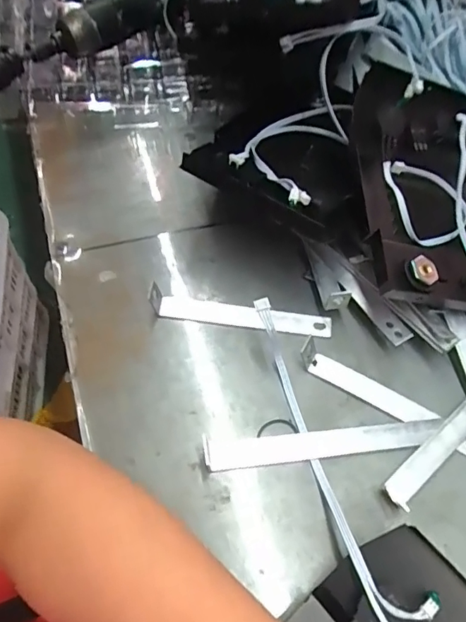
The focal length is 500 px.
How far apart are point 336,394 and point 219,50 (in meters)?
0.338

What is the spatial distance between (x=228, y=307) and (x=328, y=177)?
141 mm

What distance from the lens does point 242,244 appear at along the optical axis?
0.437 metres

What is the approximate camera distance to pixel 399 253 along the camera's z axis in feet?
1.228

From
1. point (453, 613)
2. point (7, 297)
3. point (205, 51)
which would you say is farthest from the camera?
point (7, 297)

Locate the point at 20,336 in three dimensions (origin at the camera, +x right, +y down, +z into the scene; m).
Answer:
(-0.475, 0.058, 1.123)

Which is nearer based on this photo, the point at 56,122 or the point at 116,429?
the point at 116,429

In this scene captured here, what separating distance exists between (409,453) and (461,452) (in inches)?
1.53

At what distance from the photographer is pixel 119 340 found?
40.5cm

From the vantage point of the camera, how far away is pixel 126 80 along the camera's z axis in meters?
0.526

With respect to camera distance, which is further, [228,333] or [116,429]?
[228,333]

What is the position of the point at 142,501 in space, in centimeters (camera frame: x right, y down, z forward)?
(-5.0, 10.5, 27.5)

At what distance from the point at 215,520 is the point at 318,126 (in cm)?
36.2

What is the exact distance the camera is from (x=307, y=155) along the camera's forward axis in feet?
1.552

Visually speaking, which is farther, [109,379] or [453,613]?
[109,379]

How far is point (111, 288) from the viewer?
16.71 inches

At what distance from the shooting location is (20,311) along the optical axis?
1.117 m

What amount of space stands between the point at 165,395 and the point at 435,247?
24.9 centimetres

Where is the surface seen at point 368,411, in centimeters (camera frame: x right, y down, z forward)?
(10.1, 7.5, 36.9)

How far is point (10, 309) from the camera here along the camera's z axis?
109.1 centimetres

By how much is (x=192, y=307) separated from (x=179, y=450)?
0.121 metres

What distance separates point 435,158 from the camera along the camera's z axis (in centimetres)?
43.8

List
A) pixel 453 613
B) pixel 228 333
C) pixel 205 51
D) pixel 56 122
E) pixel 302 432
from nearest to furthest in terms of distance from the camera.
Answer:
pixel 453 613 → pixel 302 432 → pixel 228 333 → pixel 205 51 → pixel 56 122
